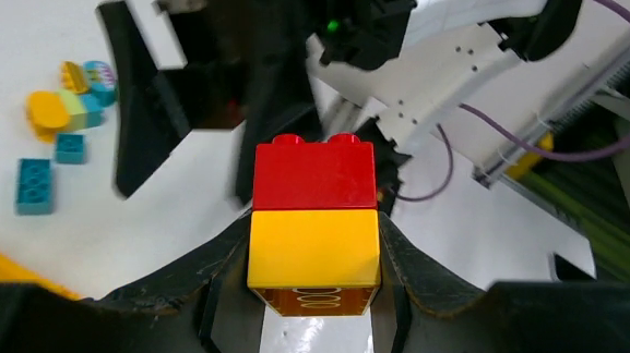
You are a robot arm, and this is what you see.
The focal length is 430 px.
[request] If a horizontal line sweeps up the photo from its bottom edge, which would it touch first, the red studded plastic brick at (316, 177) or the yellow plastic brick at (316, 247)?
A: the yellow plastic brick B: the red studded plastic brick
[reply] A: the yellow plastic brick
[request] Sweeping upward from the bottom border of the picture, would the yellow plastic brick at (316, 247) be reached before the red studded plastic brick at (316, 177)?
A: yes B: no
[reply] A: yes
